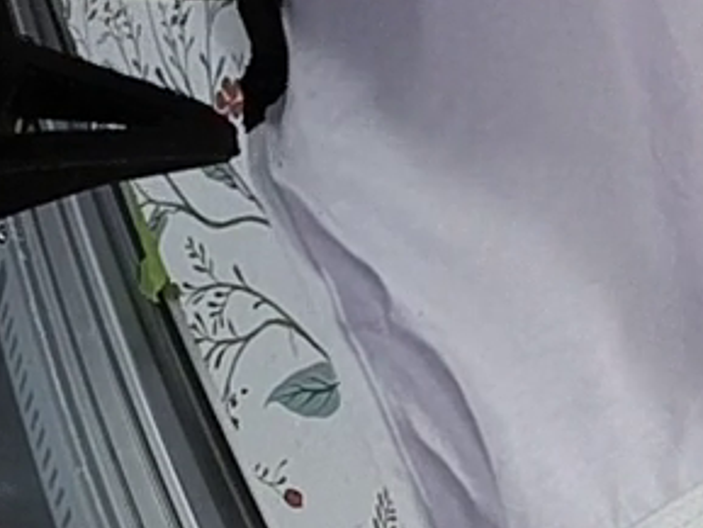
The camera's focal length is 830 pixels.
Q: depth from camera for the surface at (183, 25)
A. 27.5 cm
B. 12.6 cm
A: A
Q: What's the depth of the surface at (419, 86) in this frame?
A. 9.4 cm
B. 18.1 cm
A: B
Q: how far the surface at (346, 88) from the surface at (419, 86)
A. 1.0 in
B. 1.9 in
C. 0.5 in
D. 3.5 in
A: A
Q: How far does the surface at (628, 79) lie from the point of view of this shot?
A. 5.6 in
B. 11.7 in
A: A
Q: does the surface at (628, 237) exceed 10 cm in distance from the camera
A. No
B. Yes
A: B
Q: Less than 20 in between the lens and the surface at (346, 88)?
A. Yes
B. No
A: A
